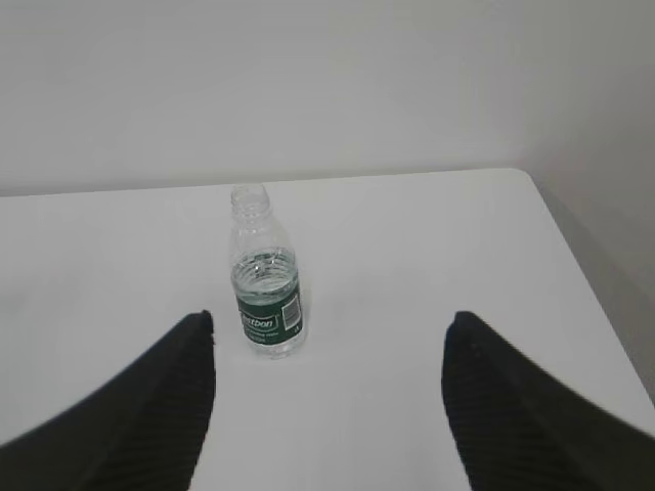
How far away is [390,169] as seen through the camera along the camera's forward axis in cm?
72.7

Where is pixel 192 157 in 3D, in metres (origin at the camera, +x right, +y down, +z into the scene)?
(-0.195, -0.100, 0.718)

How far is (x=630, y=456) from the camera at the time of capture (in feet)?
0.210

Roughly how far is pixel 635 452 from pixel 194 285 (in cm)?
53.8

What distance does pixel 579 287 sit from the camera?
0.526 meters

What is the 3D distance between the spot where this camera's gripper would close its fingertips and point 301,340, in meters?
0.372

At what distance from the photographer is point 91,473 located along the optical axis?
0.062m

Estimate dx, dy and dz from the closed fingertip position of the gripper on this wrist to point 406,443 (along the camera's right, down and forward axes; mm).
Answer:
(63, 149, 286)

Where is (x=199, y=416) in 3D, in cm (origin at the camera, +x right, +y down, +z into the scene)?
(-2.8, 4.0, 10.7)

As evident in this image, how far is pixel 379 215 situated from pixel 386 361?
0.736ft

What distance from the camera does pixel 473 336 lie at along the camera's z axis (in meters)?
0.102

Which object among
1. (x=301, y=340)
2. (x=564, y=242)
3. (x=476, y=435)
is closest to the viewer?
(x=476, y=435)

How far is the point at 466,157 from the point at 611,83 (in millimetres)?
195

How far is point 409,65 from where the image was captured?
624 millimetres

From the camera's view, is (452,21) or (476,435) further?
(452,21)

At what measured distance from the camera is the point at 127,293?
0.564 m

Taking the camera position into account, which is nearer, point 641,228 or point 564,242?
point 564,242

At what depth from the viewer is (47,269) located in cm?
60.3

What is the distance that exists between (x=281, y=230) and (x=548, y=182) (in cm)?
47.4

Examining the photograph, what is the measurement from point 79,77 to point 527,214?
1.930 feet

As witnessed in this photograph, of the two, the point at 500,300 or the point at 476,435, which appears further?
the point at 500,300

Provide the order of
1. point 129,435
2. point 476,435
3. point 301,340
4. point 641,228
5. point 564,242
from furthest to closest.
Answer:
point 641,228 > point 564,242 > point 301,340 > point 476,435 > point 129,435

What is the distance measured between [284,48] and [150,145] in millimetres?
239

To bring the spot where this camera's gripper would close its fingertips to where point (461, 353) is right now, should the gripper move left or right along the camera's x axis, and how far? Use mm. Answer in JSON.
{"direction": "right", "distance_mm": 28}

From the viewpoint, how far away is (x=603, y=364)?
0.452 meters

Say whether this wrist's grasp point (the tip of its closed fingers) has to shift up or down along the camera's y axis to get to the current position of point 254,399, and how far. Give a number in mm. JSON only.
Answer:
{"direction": "down", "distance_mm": 128}

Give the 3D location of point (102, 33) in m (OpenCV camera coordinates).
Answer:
(-0.270, -0.231, 0.603)
